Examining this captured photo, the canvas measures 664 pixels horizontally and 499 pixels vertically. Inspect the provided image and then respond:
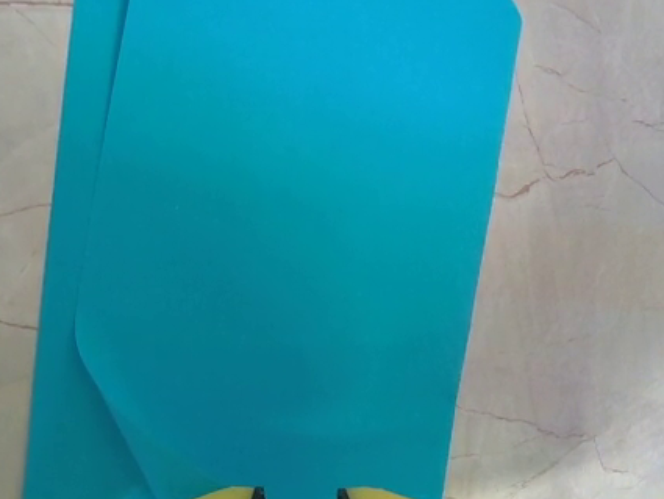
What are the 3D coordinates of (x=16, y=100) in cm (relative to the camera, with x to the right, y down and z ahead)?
(-4.4, -2.1, 8.4)

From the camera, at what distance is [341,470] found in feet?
0.416

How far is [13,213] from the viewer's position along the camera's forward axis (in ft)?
0.277

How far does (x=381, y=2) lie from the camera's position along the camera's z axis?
0.413 feet

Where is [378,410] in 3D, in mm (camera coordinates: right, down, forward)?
(10, 35, 133)

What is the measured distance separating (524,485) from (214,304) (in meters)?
0.116

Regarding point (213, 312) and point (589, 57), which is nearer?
point (213, 312)

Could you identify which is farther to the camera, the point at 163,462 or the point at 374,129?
the point at 374,129

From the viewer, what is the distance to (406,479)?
14.0 centimetres

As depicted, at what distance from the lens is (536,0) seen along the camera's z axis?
0.159 m

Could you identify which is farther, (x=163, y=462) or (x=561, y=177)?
(x=561, y=177)

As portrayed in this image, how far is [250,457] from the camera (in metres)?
0.112

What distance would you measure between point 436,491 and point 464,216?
6.7cm

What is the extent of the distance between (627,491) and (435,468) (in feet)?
0.359

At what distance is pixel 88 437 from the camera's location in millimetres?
93

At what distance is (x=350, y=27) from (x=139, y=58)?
44mm

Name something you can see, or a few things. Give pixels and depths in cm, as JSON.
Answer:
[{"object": "teal sheet", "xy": [289, 222], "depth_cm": 11.4}]

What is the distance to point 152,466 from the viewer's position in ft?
0.328
